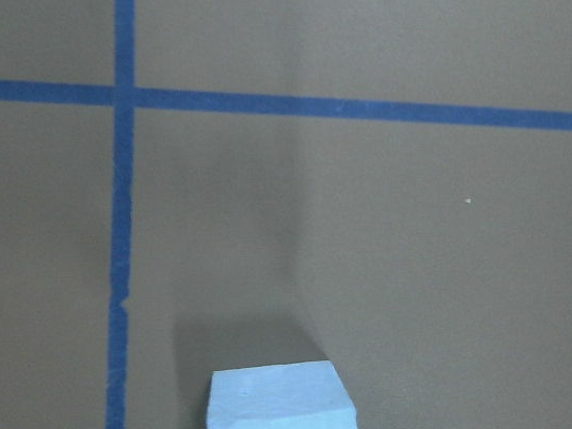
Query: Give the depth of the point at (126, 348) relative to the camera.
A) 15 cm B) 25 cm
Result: B
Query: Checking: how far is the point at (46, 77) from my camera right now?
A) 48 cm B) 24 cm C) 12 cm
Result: B
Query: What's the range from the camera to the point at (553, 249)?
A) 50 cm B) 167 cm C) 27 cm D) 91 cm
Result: C
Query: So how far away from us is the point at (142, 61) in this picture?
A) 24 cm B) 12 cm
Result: A
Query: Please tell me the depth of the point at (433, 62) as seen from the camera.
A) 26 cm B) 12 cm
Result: A
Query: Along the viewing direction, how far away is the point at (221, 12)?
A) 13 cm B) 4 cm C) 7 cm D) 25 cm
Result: D
